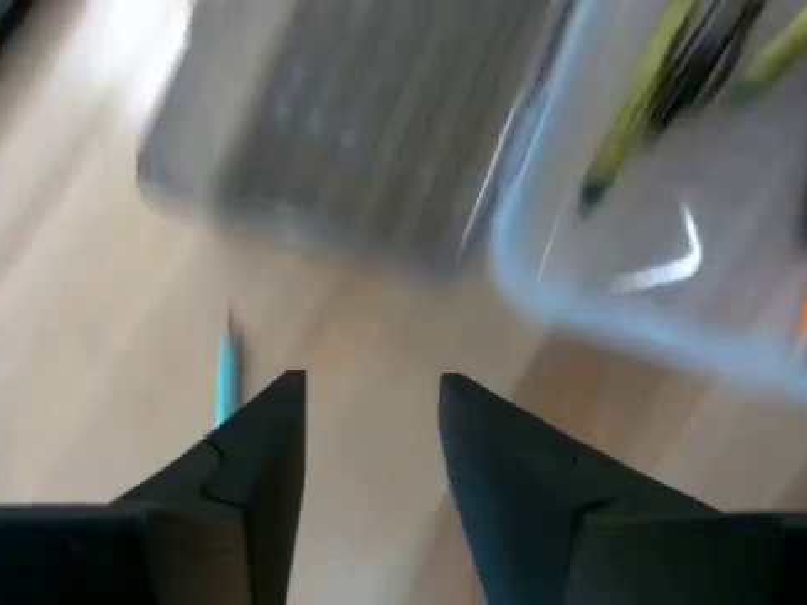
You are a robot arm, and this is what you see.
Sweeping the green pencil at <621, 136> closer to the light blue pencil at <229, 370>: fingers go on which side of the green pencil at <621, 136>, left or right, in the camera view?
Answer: right
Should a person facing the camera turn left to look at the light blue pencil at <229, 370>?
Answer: no
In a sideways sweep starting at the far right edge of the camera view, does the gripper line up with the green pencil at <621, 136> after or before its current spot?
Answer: before
